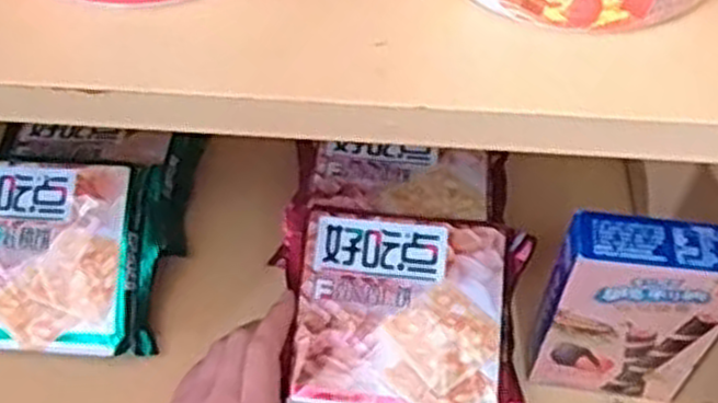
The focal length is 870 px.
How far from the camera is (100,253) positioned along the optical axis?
542mm

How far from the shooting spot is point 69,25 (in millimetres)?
281

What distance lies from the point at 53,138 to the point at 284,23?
1.308ft

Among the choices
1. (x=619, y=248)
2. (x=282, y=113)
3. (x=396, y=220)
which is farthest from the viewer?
(x=396, y=220)

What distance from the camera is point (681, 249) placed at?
1.445 ft

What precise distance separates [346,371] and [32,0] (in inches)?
11.89

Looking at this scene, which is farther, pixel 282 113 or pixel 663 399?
pixel 663 399

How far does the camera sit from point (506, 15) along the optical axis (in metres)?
0.29

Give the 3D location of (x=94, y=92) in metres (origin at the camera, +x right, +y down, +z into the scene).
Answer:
(-0.084, -0.035, 0.272)

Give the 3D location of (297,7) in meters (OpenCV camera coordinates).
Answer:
(-0.021, -0.067, 0.297)

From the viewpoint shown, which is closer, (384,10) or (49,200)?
(384,10)

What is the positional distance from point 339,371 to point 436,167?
0.571 feet

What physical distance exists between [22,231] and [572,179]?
0.39m

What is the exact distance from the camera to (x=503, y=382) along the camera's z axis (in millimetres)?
519

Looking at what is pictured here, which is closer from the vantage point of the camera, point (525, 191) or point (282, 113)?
point (282, 113)

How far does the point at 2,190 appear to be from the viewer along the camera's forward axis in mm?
551

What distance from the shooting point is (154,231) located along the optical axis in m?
0.57

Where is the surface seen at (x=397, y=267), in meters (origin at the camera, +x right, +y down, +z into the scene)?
(0.023, 0.040, 0.533)

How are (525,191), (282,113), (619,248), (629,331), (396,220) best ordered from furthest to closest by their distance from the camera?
1. (525,191)
2. (396,220)
3. (629,331)
4. (619,248)
5. (282,113)

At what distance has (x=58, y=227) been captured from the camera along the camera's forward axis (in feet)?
1.81

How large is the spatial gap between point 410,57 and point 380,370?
27.5 cm

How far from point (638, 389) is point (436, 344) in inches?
5.11

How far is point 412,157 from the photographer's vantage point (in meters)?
0.62
